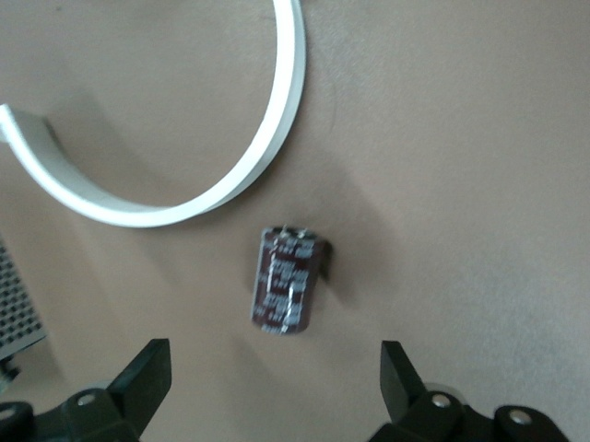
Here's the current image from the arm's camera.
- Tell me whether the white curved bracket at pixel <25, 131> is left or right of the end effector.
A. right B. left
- B.
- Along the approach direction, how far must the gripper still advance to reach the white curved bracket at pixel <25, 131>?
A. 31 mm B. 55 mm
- A.
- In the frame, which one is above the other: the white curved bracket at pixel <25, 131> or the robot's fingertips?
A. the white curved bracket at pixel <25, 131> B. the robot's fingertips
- A.
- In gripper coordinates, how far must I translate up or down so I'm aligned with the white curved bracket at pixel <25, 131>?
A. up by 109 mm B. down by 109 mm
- A.
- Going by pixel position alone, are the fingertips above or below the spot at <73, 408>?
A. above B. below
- A.
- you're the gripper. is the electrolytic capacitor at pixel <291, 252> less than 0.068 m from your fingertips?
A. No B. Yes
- B.
